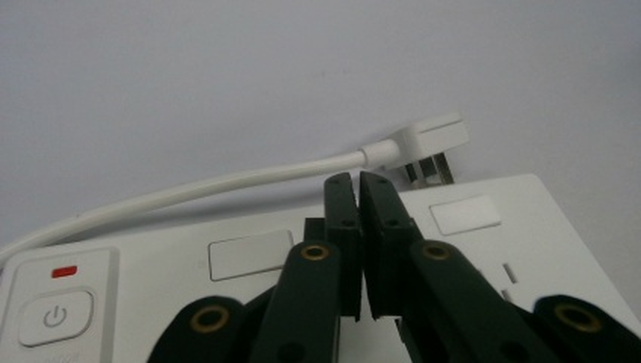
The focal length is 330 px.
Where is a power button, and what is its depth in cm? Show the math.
Location: (56, 315)
Edges: (51, 297), (60, 339)
Apparent size = sqrt((60 - 51)**2 + (339 - 297)**2) = 43 px
Physical size ~ 1.3 cm
Distance = focal length * physical size / apparent size = 330 * 1.3 / 43 = 10.0 cm
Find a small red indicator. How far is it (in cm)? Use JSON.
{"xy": [65, 271], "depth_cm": 10.3}
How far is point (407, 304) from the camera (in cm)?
7.5
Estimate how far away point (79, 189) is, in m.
0.147
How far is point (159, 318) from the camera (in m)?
0.101
